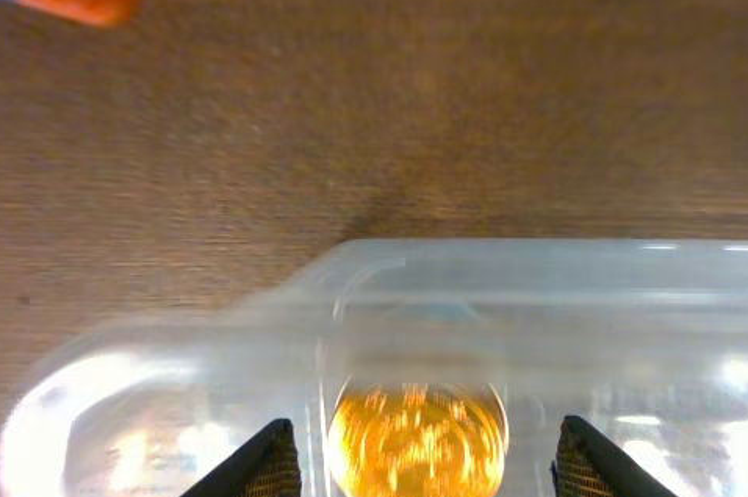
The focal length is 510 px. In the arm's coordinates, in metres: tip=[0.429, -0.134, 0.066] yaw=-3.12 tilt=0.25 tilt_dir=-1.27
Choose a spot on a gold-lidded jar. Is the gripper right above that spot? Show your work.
Gold-lidded jar: at (418, 433)
Where the gripper would land: (431, 413)
Offset right in the picture ≈ -0.002 m
Offset up in the picture ≈ -0.004 m
Picture right, in the arm's axes = (cos(yaw), sin(yaw)) = (cos(-3.12), sin(-3.12)) = (-1.000, -0.022)
Picture up, in the arm's axes = (-sin(yaw), cos(yaw)) = (0.022, -1.000)
Move = offset right * picture right + offset up * picture up = -0.002 * (-1.000, -0.022) + (-0.004) * (0.022, -1.000) = (0.002, 0.004) m
Target = tip + move = (0.429, -0.134) + (0.002, 0.004) = (0.431, -0.130) m
Distance to move = sqrt(0.002^2 + 0.004^2) = 0.004 m
Lined up (within 0.02 m)? 0.004 < 0.02, so yes
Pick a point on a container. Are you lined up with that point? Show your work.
Container: at (734, 350)
Where the gripper would land: (431, 413)
Offset right in the picture ≈ 0.092 m
Offset up in the picture ≈ -0.005 m (measured in the arm's xy plane; from this camera angle, the point appears above the landing spot)
Picture right, in the arm's axes = (cos(yaw), sin(yaw)) = (cos(-3.12), sin(-3.12)) = (-1.000, -0.022)
Picture up, in the arm's axes = (-sin(yaw), cos(yaw)) = (0.022, -1.000)
Move = offset right * picture right + offset up * picture up = 0.092 * (-1.000, -0.022) + (-0.005) * (0.022, -1.000) = (-0.092, 0.003) m
Target = tip + move = (0.429, -0.134) + (-0.092, 0.003) = (0.337, -0.131) m
Distance to move = sqrt((-0.092)^2 + 0.003^2) = 0.092 m
Lined up (within 0.02 m)? 0.092 >= 0.02, so no
